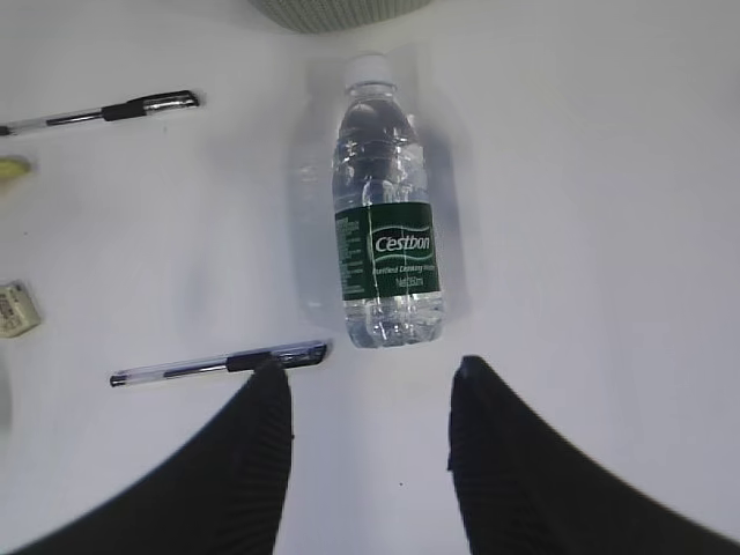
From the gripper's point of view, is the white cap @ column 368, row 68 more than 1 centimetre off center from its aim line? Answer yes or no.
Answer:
yes
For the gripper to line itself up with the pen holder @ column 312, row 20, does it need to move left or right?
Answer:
left
